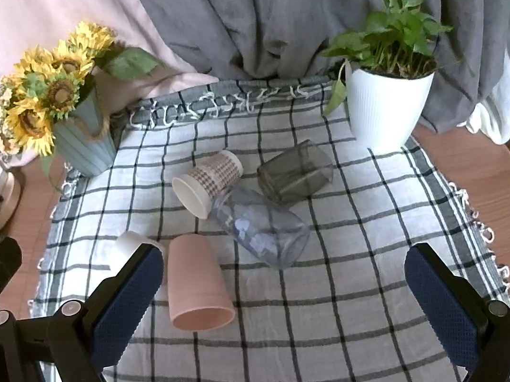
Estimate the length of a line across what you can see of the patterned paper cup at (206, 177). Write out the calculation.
True span: about 10.6 cm
Opposite edges: (184, 205), (228, 151)
Span in pixels = sqrt((228 - 184)^2 + (205 - 151)^2) = 70 px
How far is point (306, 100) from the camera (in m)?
0.580
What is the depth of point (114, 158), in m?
0.530
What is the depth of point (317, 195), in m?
0.433
